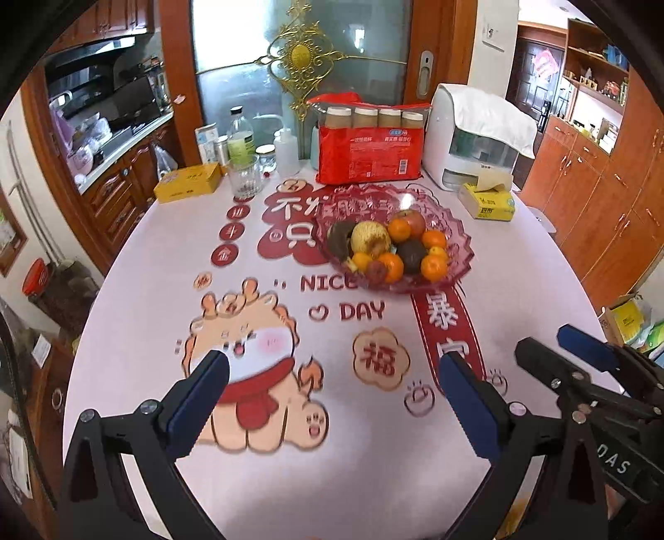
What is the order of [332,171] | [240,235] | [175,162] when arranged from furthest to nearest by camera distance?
[175,162], [332,171], [240,235]

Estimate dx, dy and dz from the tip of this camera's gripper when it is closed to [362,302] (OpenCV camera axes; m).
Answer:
(0.050, -0.003, 0.262)

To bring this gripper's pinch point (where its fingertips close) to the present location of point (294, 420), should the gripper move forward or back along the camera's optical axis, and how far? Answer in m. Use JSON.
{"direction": "forward", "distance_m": 0.149}

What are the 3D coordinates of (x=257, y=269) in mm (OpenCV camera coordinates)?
(-127, -22, 430)

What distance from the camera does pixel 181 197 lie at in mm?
582

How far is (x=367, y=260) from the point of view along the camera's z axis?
37.8 cm

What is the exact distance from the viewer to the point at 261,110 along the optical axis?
0.609 m

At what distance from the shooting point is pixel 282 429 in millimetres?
271

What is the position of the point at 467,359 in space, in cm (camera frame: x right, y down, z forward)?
(20.4, 11.6, 33.0)

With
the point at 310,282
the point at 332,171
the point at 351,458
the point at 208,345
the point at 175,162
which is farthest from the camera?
the point at 175,162

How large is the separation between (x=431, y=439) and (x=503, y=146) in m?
0.701

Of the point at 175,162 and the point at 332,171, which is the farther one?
the point at 175,162

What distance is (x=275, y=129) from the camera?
601 millimetres

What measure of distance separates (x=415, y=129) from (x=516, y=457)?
670 mm

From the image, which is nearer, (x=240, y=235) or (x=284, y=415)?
(x=284, y=415)

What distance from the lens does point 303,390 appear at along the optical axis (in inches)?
12.02

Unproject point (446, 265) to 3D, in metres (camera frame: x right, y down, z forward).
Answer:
(0.173, -0.025, 0.355)

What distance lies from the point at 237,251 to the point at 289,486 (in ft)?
1.299

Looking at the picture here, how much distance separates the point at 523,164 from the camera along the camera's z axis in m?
1.884

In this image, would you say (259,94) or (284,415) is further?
(259,94)

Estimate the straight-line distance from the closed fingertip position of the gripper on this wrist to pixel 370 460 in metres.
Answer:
0.219

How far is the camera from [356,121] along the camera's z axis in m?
0.505

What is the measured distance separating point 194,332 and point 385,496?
35.2cm

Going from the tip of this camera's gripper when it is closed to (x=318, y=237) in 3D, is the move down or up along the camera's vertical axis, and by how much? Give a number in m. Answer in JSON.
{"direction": "up", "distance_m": 0.101}

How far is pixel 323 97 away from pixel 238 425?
2.086ft

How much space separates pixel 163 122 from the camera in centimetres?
139.0

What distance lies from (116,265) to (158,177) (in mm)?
1437
